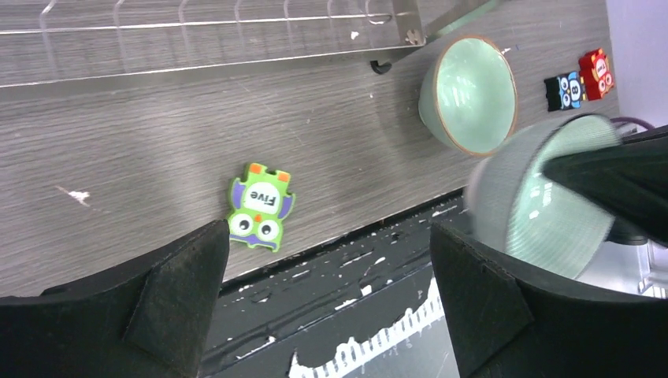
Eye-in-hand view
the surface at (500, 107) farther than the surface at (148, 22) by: 11.2 cm
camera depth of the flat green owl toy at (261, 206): 28.4 cm
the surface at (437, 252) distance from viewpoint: 13.8 cm
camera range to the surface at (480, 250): 10.5 cm
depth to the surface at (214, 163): 28.4 cm
